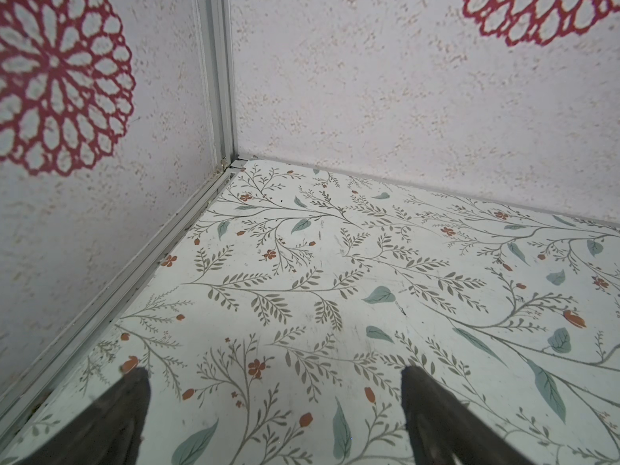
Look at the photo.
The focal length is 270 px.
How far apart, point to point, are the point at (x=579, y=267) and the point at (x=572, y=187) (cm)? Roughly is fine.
roughly 16cm
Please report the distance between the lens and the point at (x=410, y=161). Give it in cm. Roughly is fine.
45cm from the camera.
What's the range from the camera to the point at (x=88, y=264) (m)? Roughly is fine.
Somewhere near 0.26m.
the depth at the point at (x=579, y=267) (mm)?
Somewhere near 327mm.
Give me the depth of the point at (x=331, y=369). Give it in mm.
Its depth is about 211mm.
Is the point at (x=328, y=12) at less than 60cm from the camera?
yes
